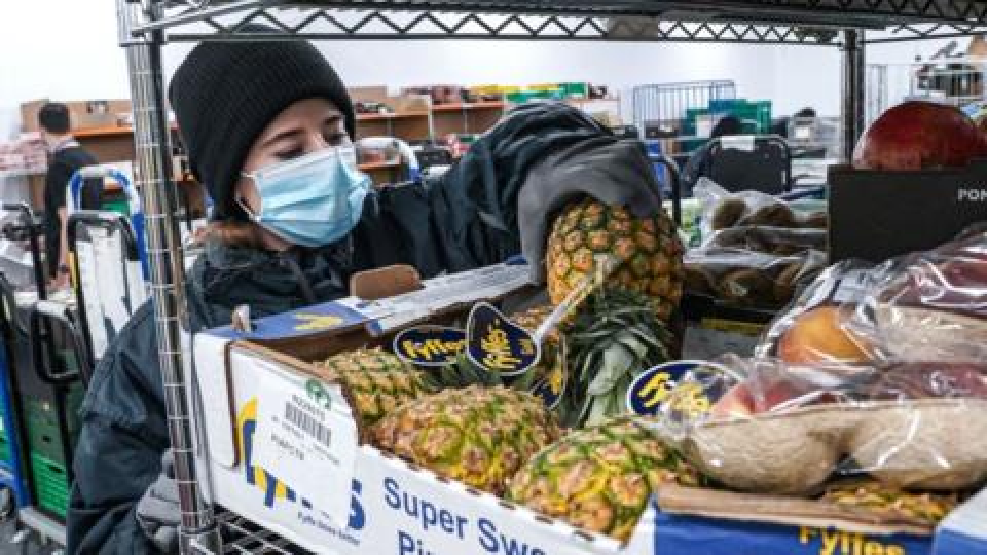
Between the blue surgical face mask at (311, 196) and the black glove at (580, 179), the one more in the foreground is the black glove.
